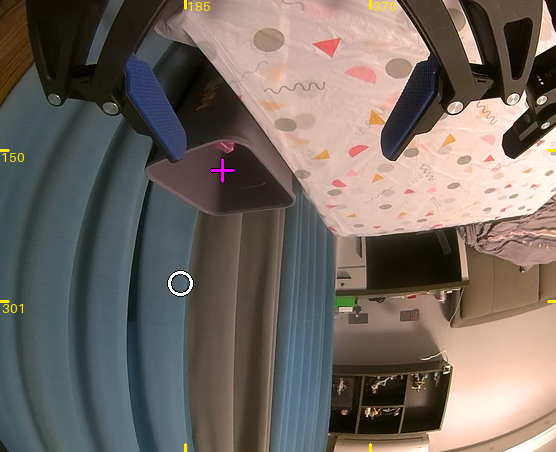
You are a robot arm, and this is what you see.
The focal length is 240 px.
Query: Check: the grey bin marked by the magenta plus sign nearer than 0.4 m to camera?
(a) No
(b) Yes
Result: a
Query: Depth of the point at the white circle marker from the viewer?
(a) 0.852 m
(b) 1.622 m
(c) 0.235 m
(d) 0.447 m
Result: d
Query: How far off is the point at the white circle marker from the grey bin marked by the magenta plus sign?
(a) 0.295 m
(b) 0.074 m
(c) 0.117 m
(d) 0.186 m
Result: a
